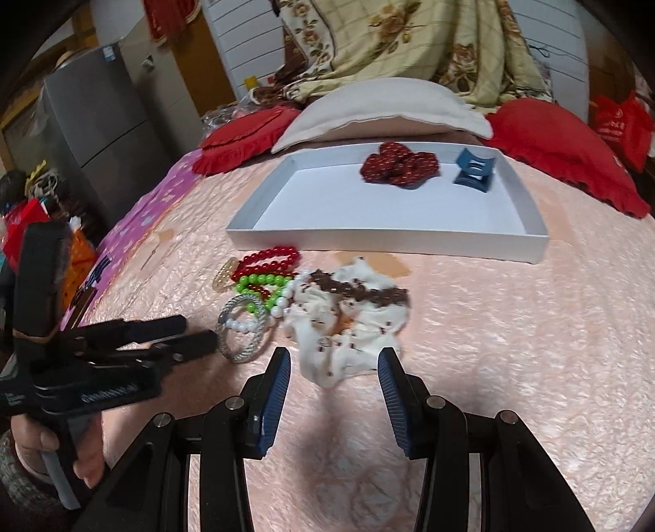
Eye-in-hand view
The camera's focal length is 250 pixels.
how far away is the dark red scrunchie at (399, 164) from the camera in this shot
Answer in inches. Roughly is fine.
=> about 11 inches
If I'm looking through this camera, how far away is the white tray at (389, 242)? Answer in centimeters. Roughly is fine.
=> about 22 centimeters
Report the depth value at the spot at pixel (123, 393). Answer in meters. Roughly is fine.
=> about 0.09 meters
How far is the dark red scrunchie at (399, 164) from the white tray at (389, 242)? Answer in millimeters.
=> about 138 millimeters
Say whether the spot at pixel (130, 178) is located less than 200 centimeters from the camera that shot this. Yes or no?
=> yes
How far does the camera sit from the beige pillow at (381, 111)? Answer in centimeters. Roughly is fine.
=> about 35 centimeters
